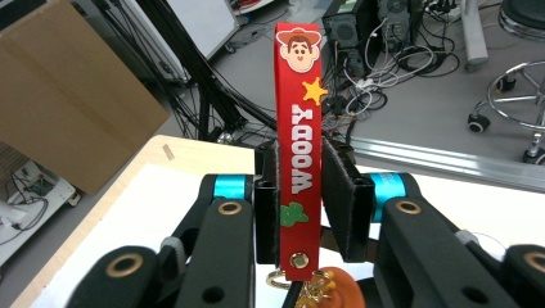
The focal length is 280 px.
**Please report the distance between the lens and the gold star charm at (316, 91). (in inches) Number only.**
3.6

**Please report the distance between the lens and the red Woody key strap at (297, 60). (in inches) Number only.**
3.5

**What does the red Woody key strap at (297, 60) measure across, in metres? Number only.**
0.014

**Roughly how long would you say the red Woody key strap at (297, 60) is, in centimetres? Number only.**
9.3

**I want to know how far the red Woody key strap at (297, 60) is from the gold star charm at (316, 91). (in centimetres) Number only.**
1.2

